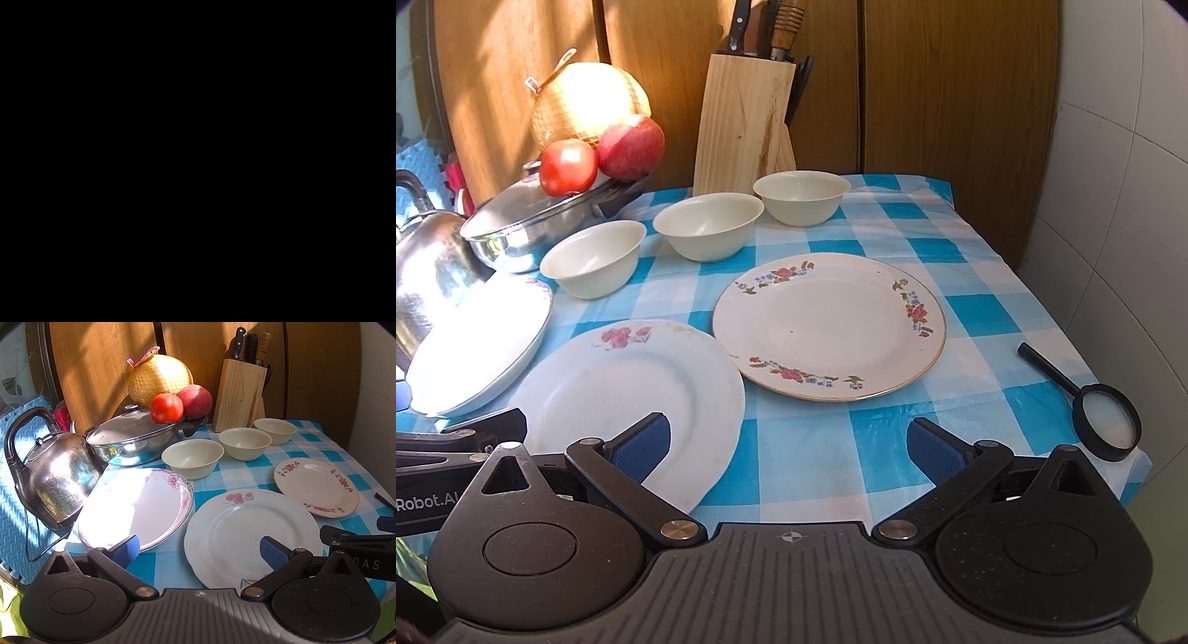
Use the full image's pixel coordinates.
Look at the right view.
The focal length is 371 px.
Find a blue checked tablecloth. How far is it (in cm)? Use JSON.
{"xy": [965, 247], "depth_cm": 38.5}
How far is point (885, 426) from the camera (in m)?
0.215
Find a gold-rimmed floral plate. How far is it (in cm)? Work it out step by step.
Position in the image: (829, 325)
Edges: (712, 328), (946, 328)
Size in pixels = 946 − 712 = 234 px
True size ≈ 17.1 cm
Distance = focal length × true size ÷ size in pixels = 371 × 17.1 ÷ 234 = 27.1 cm
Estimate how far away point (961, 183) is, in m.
0.564
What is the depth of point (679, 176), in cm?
54.0
